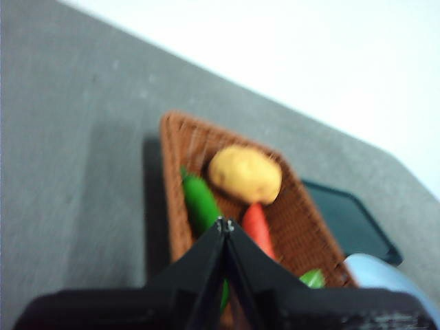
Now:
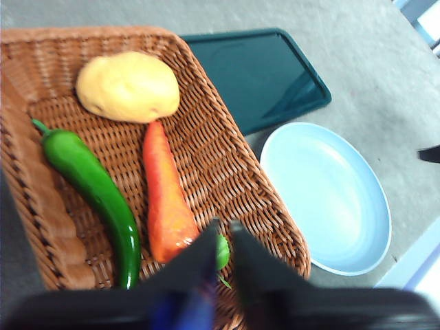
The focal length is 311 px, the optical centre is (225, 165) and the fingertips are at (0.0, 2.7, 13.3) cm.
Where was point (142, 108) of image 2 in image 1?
[253, 184]
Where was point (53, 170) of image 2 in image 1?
[183, 202]
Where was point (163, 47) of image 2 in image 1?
[272, 158]
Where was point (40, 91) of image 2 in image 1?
[182, 161]
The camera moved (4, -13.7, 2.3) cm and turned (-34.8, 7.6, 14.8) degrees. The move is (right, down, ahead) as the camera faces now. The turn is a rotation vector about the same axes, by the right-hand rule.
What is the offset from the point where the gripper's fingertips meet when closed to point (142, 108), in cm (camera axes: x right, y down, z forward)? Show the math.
Same point in image 1: (253, 184)
Lens distortion: small
With the camera's turn undone = (253, 184) rotated by (34.8, -7.6, -14.8) degrees = (189, -25)
Shift in y = -25 - 108 = -133 px
Pixels from centre = -25 - 165 = -190 px
Depth = (focal length · move down - pixels from centre · move ahead) / shift = (311 · (-13.7) - (-190) · 2.3) / (-133) = (-4260.7 - (-437)) / (-133) = -3823.7 / (-133) = 28.7 cm
Right of the camera = (x - centre x) · depth / focal length = (142 - 225) · 28.7 / 311 = -7.7 cm
Down from the camera = (y - centre y) · depth / focal length = (108 - 165) · 28.7 / 311 = -5.3 cm
From the fingertips = (right, down, depth) - fingertips = (-7.7, -5.3, 28.7) - (0.0, 2.7, 13.3) = (-7.7, -8.0, 15.4) cm
Is that point where the fingertips would close? no
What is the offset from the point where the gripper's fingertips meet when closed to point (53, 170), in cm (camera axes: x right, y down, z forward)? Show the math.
Same point in image 1: (183, 202)
Lens distortion: small
With the camera's turn undone = (183, 202) rotated by (34.8, -7.6, -14.8) degrees = (117, 18)
Shift in y = 18 - 170 = -152 px
Pixels from centre = 18 - 165 = -147 px
Depth = (focal length · move down - pixels from centre · move ahead) / shift = (311 · (-13.7) - (-147) · 2.3) / (-152) = (-4260.7 - (-338.1)) / (-152) = -3922.6 / (-152) = 25.8 cm
Right of the camera ≈ -14.1 cm
Down from the camera ≈ 0.5 cm
From the fingertips = (right, down, depth) - fingertips = (-14.1, 0.5, 25.8) - (0.0, 2.7, 13.3) = (-14.1, -2.2, 12.5) cm
Is that point where the fingertips would close? no
